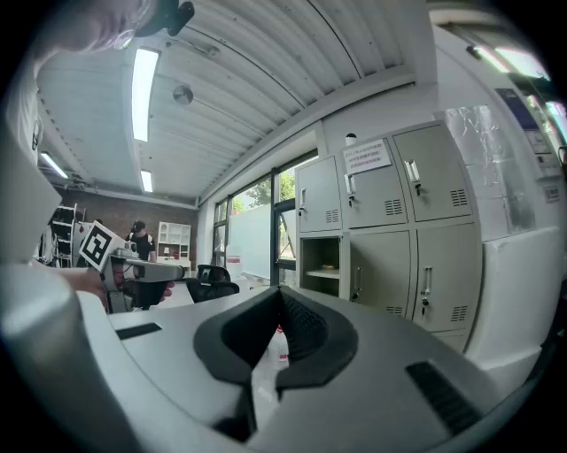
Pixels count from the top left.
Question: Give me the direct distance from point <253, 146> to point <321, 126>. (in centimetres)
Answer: I get 118.2 centimetres.

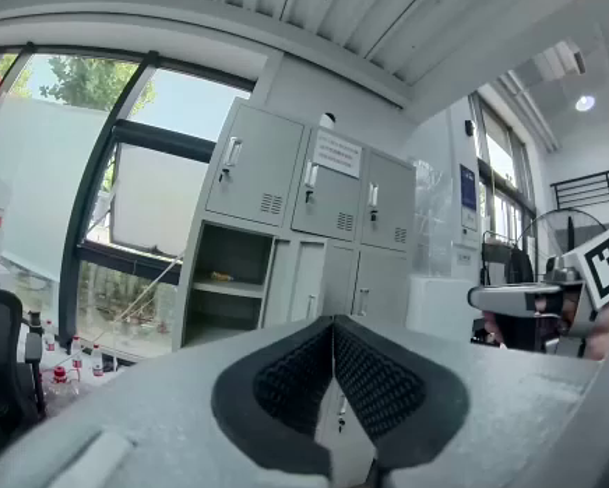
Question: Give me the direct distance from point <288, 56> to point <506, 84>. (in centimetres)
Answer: I get 473.2 centimetres.

